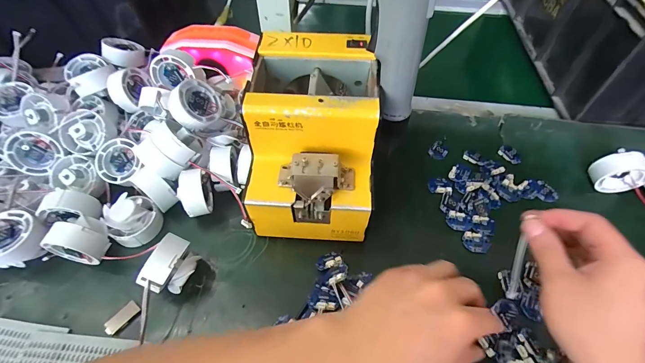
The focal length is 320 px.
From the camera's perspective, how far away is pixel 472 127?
0.452m

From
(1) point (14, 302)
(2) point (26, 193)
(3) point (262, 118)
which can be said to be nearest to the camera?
(3) point (262, 118)

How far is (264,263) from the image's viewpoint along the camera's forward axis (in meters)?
0.346

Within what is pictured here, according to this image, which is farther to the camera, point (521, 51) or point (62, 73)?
point (521, 51)

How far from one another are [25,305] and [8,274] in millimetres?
36

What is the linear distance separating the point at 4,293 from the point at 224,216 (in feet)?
0.724

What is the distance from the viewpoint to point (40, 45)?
1.653ft

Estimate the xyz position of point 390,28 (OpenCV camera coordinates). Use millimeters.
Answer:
(53, -119, 247)

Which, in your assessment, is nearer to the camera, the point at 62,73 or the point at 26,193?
the point at 26,193

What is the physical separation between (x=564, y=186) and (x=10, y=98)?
0.710 m

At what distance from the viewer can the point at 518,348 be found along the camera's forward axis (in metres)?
0.294

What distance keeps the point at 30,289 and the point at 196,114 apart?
0.242 metres

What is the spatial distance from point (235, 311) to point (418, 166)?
28.1cm

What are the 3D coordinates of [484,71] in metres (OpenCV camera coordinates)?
(0.359, -0.243, 0.704)

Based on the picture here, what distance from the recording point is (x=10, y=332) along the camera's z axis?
0.975 ft

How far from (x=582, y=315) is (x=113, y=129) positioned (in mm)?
496

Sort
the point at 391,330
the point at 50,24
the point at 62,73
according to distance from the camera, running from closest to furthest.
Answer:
the point at 391,330
the point at 62,73
the point at 50,24

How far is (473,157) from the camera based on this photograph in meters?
0.424

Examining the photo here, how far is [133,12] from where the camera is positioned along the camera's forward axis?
511mm

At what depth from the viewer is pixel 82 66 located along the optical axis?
444 mm

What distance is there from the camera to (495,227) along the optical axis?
374 mm

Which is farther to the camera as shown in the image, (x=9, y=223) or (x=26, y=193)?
(x=26, y=193)

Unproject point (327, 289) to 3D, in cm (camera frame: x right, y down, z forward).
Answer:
(0.5, 10.8, 31.6)
